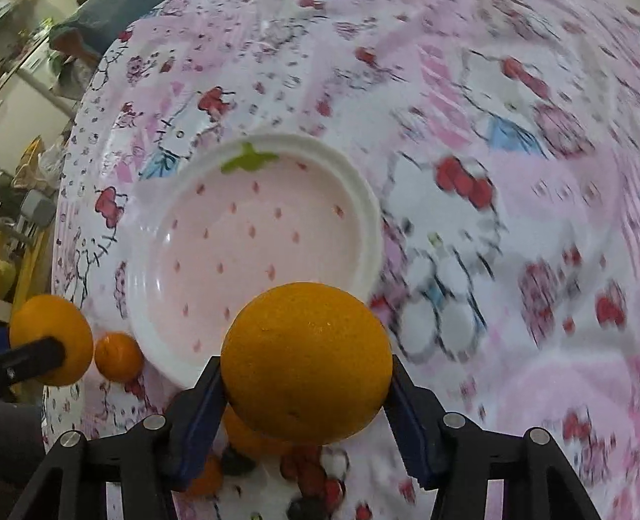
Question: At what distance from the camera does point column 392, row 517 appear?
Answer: ~13 cm

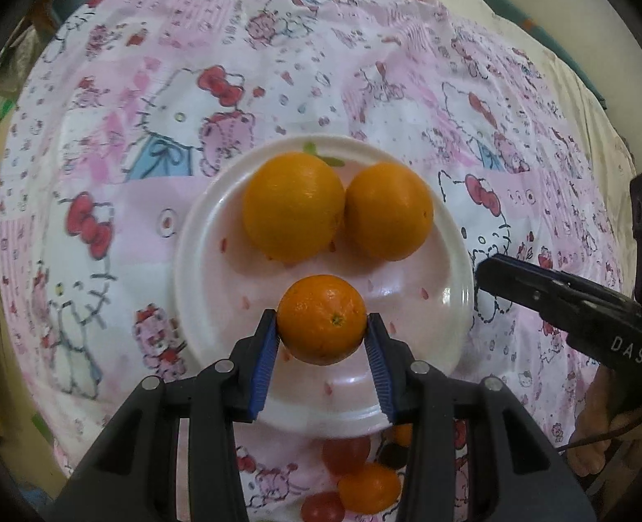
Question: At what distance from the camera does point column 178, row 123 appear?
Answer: ~15 cm

